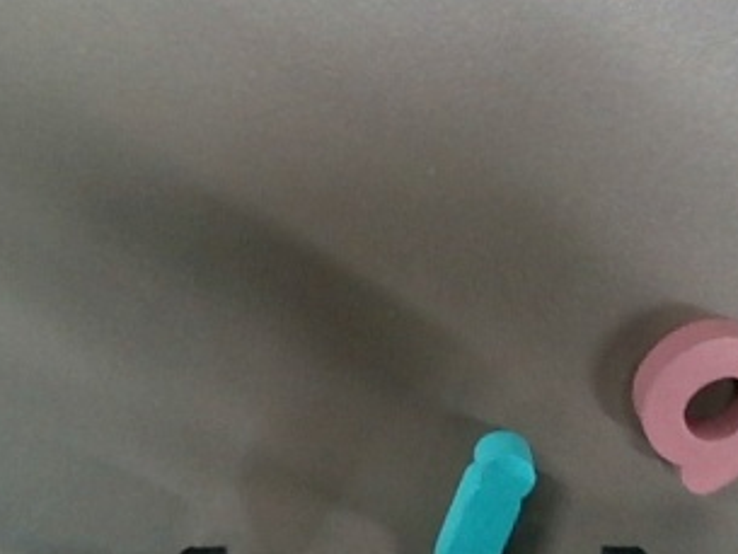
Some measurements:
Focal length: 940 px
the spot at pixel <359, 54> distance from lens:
13.5 centimeters
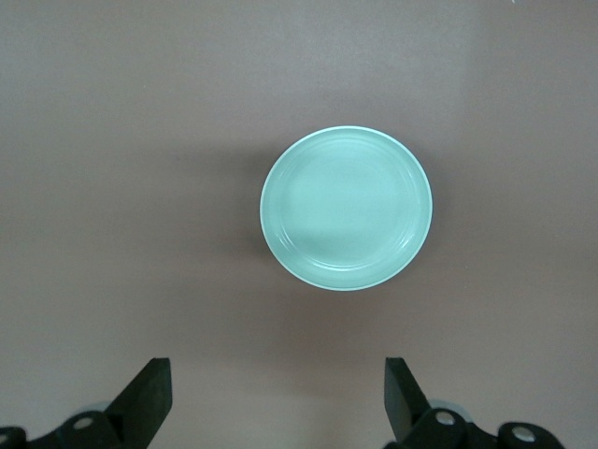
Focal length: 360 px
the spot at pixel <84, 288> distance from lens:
49.3 centimeters
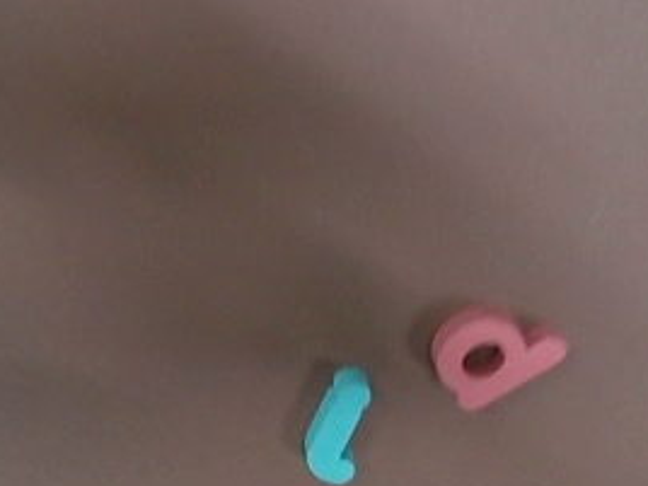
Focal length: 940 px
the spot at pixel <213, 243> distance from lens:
23.8 centimeters
